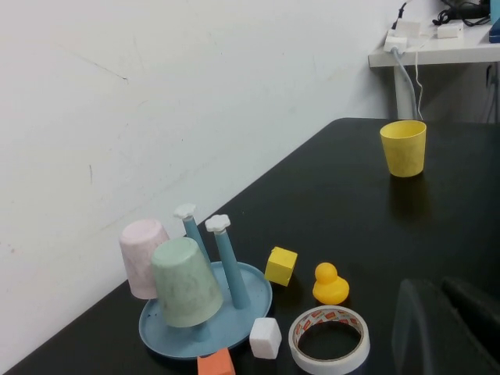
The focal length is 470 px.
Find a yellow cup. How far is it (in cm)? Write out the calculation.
Location: (403, 137)
Edges: (403, 120), (403, 176)
Size in the image = 176 − 120 = 56 px
Physical size ≈ 10.8 cm
Distance = focal length × physical size ÷ size in the image = 470 × 10.8 ÷ 56 = 90.6 cm
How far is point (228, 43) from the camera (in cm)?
89.9
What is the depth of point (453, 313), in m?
0.093
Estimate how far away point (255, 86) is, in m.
0.978
